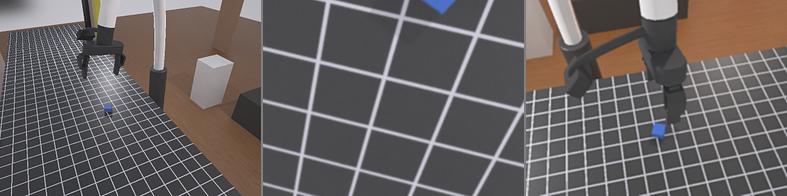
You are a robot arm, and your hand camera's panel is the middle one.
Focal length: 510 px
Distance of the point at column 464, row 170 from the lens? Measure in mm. Looking through the camera, the point at column 464, row 170 is about 351 millimeters away.
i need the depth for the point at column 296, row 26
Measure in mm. The distance between the lens and the point at column 296, row 26 is 295 millimeters.
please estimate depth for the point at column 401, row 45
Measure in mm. The point at column 401, row 45 lies at roughly 297 millimeters from the camera.
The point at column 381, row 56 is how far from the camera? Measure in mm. The distance between the lens and the point at column 381, row 56 is 302 millimeters.
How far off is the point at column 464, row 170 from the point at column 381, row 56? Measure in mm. The real-world distance between the point at column 381, row 56 and the point at column 464, row 170 is approximately 103 millimeters.
